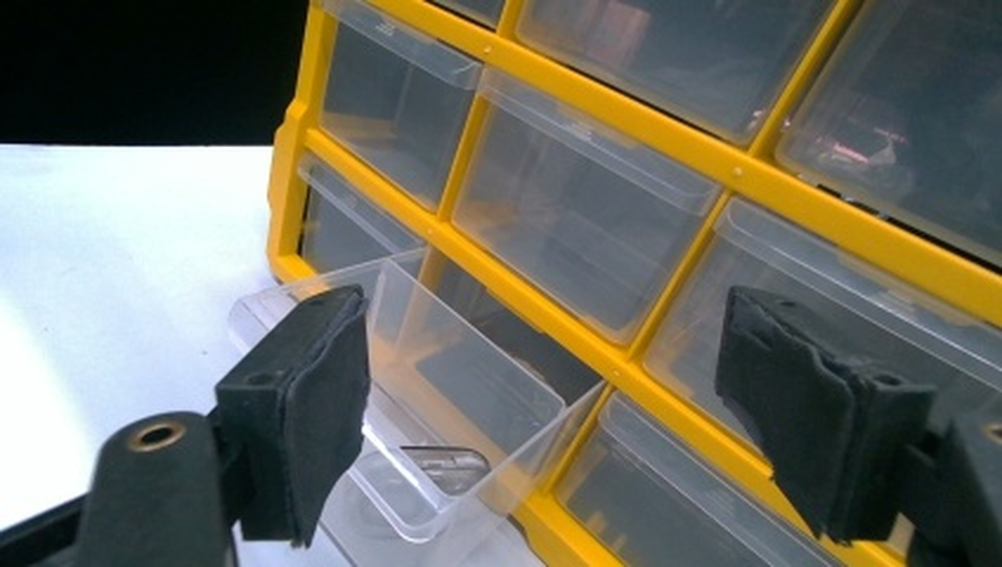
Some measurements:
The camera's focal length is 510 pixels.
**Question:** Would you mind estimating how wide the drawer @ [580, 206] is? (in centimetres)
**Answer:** roughly 7.8 cm

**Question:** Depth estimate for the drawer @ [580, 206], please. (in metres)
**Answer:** roughly 0.224 m

